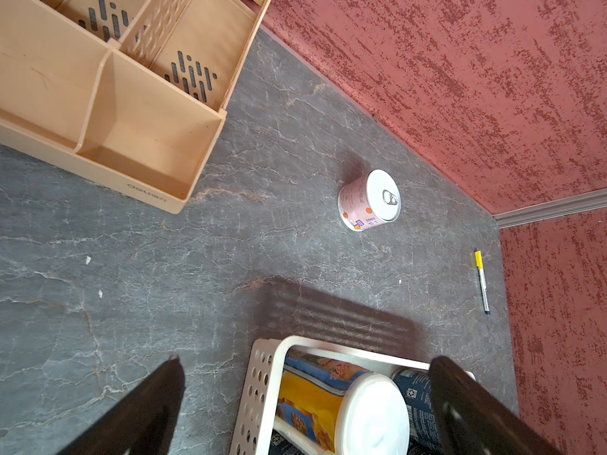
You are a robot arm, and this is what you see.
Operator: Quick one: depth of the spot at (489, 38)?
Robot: Depth: 38.1 centimetres.
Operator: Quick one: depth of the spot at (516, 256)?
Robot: Depth: 75.5 centimetres.
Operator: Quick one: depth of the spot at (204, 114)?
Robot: Depth: 21.2 centimetres.
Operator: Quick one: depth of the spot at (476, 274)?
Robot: Depth: 62.0 centimetres.
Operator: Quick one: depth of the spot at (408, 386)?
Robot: Depth: 35.5 centimetres.
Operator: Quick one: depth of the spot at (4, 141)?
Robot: Depth: 19.8 centimetres.
